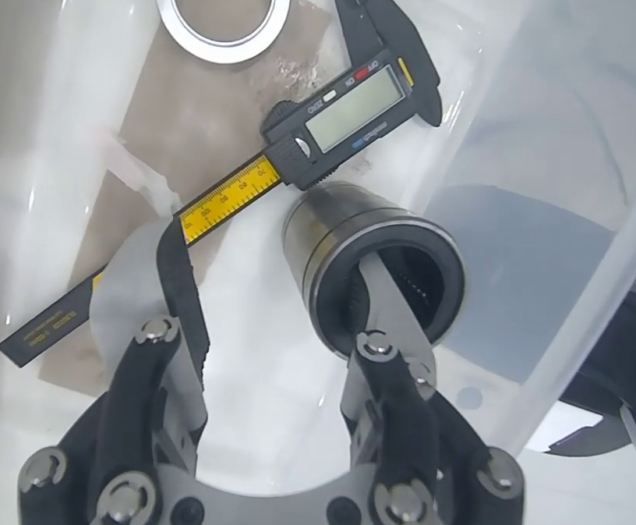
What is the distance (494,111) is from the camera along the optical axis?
0.174 metres

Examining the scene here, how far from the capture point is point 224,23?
0.142m

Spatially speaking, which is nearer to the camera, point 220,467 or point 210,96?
point 210,96

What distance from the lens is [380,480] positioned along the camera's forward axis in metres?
0.066

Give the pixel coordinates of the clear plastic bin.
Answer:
(631, 213)

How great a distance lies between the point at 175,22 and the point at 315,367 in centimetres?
17.6

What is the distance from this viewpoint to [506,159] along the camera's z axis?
0.155 metres

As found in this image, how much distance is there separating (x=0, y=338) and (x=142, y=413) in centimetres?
15.6

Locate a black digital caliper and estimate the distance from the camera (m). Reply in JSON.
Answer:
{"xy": [356, 115], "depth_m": 0.152}

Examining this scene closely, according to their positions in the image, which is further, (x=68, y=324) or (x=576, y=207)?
(x=68, y=324)

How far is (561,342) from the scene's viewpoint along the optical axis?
0.109m

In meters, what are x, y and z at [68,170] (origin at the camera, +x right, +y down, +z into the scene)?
(-0.110, -0.041, 0.149)

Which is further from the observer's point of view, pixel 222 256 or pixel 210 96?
pixel 222 256

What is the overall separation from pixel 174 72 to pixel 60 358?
0.154m

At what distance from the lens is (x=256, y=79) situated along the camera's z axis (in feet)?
0.506

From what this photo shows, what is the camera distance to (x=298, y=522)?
6.0 cm

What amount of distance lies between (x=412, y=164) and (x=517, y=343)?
0.311 ft

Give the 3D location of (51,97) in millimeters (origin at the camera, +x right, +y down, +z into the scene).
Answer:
(-111, -69, 138)

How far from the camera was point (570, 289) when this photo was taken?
110 millimetres
